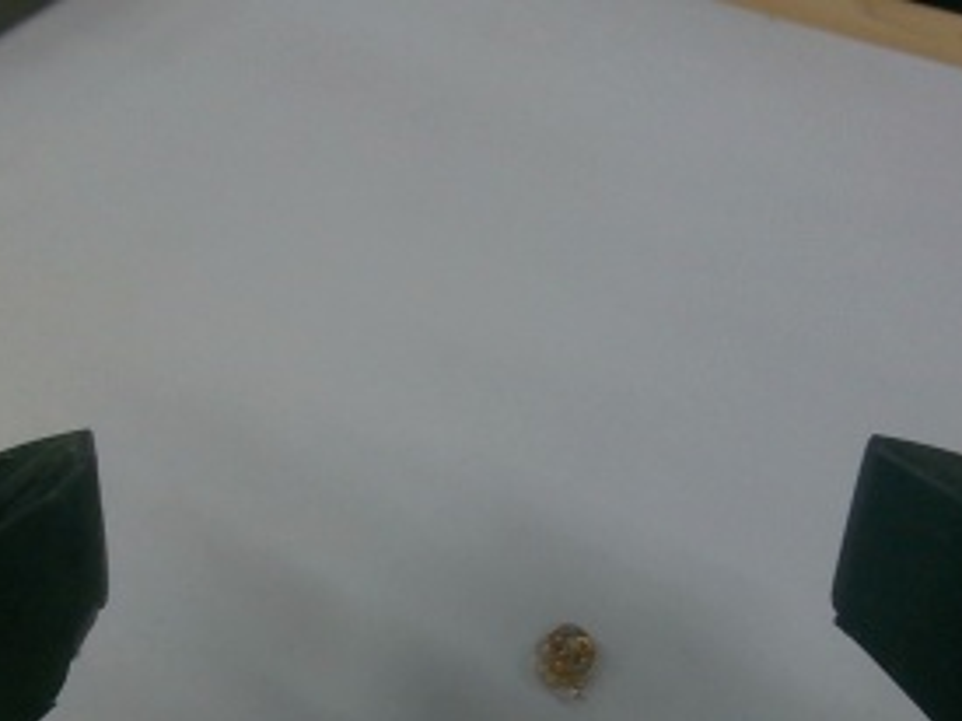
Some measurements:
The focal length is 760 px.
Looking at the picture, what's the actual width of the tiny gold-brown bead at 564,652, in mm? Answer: Probably around 13 mm.
